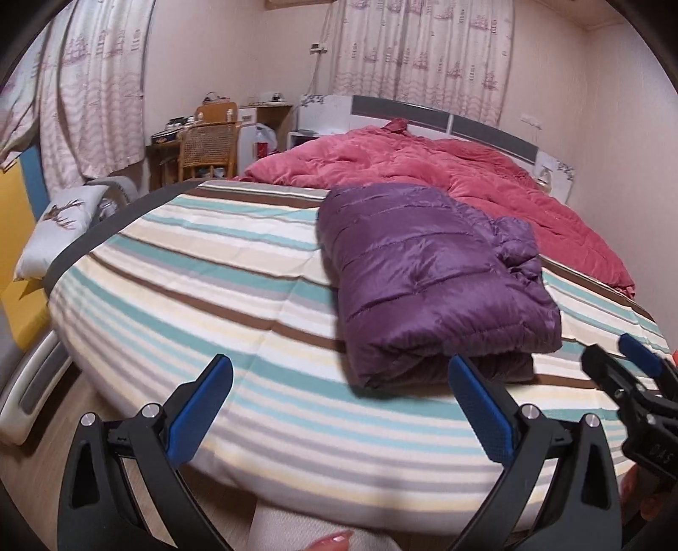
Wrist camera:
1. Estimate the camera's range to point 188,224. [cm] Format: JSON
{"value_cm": 43.2}
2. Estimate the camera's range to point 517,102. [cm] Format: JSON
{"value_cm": 158.2}
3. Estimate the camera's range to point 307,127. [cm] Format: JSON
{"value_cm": 225.0}
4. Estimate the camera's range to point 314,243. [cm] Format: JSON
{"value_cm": 40.4}
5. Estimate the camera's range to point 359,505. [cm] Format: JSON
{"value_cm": 14.1}
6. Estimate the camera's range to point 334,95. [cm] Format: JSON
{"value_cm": 201.7}
